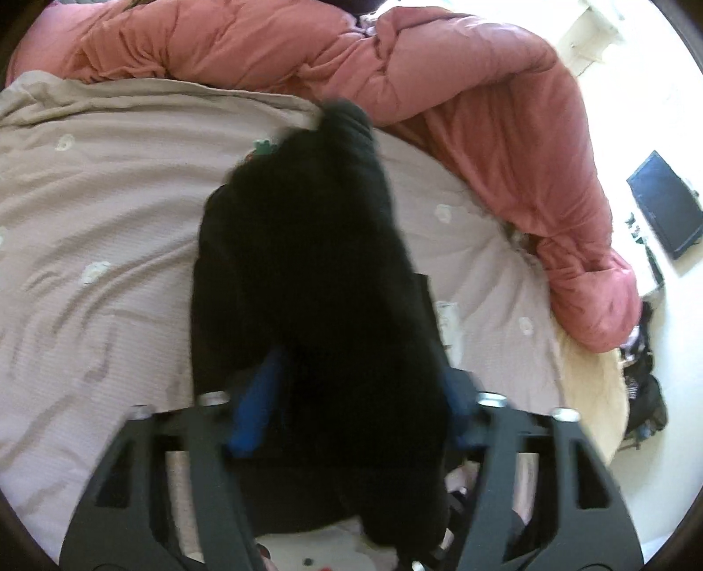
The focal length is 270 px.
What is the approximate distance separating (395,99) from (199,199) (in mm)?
309

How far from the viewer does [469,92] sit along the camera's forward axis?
0.377 meters

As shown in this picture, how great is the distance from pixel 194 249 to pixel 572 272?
2.088 feet

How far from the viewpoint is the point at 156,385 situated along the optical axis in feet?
0.493

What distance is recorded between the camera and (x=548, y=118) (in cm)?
27.5

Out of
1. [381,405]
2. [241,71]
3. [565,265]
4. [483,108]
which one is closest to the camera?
[381,405]

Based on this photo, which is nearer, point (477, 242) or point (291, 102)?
point (291, 102)

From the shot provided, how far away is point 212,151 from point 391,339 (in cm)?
30.6

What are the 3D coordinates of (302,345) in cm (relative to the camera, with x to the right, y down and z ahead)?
(-2.1, 2.5, 11.2)

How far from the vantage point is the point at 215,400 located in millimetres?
77

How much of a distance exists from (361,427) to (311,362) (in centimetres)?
3.4

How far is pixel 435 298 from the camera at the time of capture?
32.5cm

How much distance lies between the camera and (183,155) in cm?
24.2

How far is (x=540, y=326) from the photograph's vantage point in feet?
1.338

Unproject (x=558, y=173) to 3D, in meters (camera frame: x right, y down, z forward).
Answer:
(0.343, -0.184, 0.326)

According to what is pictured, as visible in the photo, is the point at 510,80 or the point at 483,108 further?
the point at 483,108

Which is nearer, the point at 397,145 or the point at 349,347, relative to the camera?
the point at 349,347

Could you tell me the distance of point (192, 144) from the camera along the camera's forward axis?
0.842 feet

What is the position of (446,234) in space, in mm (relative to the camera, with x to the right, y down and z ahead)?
(147, -78, 399)

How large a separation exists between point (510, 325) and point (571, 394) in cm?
26.4

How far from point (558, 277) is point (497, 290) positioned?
8.48 inches

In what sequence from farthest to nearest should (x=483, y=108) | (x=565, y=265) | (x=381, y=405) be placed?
(x=565, y=265), (x=483, y=108), (x=381, y=405)

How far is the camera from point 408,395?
0.092 metres
